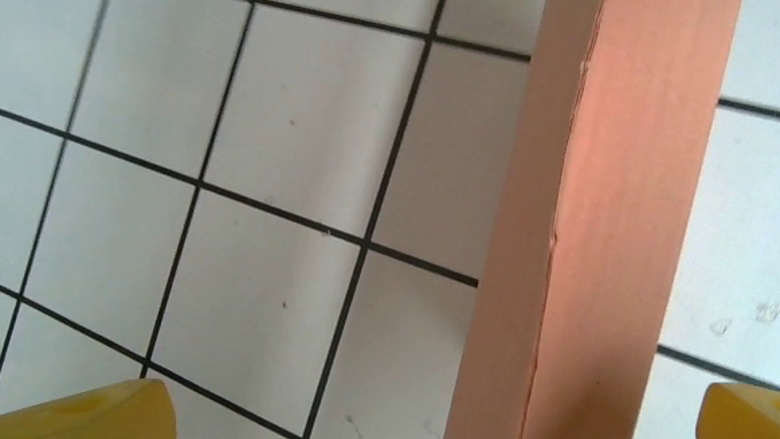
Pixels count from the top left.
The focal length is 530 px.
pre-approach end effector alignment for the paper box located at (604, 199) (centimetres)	right 3.8 / up 2.3
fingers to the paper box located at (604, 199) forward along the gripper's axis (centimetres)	3.8
